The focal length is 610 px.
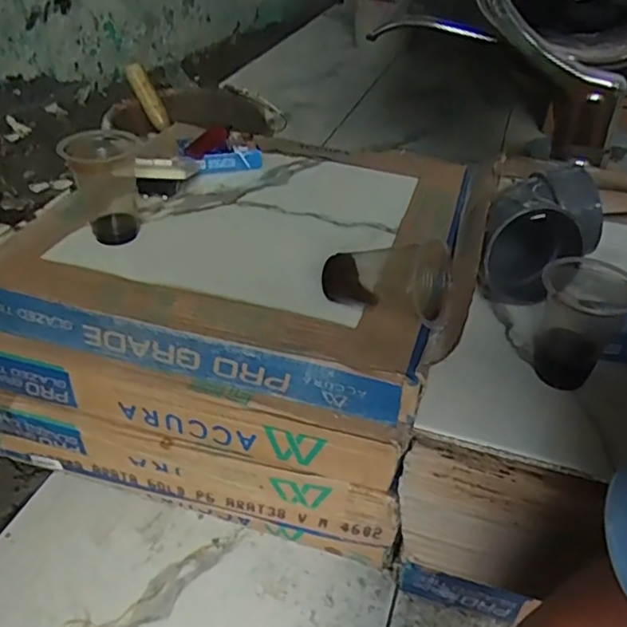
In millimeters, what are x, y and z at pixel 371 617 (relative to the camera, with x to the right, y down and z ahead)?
(55, 289, 577)

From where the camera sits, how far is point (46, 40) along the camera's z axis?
164.1 cm

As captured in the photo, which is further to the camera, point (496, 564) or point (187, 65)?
point (187, 65)

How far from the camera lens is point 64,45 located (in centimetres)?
169.6

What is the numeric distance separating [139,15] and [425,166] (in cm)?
114.1

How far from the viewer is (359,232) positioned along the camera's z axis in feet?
2.069

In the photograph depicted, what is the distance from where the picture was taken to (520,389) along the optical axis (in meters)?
0.495

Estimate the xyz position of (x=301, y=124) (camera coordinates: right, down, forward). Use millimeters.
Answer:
(-31, -508, 1628)

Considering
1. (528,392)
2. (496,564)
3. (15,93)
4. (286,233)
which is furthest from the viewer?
(15,93)

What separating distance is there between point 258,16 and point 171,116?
1.667 meters

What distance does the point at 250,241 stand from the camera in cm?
59.2

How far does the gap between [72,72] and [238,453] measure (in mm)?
1593

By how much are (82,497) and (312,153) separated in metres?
0.492

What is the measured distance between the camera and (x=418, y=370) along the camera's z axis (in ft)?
1.497

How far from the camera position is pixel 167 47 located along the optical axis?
2091 mm

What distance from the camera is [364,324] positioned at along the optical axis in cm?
49.9

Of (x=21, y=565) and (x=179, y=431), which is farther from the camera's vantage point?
(x=21, y=565)

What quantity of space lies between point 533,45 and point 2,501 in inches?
33.52

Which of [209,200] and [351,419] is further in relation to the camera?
[209,200]

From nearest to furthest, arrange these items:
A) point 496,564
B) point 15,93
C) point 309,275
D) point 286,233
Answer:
point 496,564 → point 309,275 → point 286,233 → point 15,93

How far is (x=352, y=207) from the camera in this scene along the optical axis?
665 millimetres

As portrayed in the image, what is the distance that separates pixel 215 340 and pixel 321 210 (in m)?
0.239

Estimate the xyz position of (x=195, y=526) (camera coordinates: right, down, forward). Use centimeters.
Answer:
(-12.6, 22.6, 64.5)
